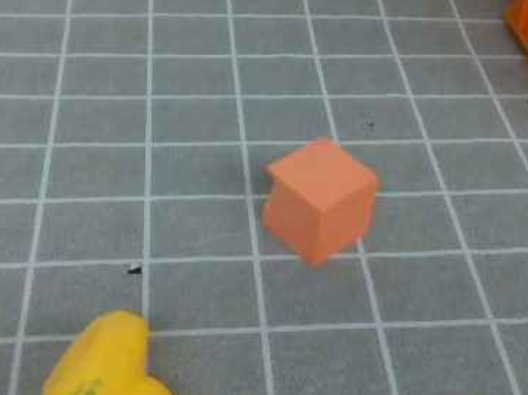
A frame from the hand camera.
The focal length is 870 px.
1. If the gripper were lined up over the orange cube near (322, 196) but meant to reach the yellow duck, which way should it shift in the image, left or right? Format: JSON
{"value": "left"}
2. In the camera image, which way does the gripper travel when it goes straight from the orange cube near (322, 196) over to the yellow duck: left or right? Format: JSON
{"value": "left"}
